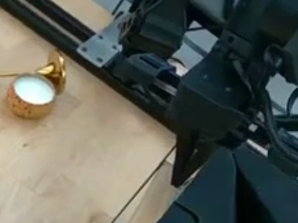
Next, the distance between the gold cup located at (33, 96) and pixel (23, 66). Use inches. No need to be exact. 4 in or so.
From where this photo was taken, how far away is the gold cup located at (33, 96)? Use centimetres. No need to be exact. Depth: 59 cm.
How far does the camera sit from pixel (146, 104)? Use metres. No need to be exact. I'd estimate 0.72 m.
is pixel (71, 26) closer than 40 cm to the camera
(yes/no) no
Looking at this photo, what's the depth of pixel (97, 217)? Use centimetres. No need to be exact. That's 55 cm.
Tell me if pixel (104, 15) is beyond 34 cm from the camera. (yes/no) yes
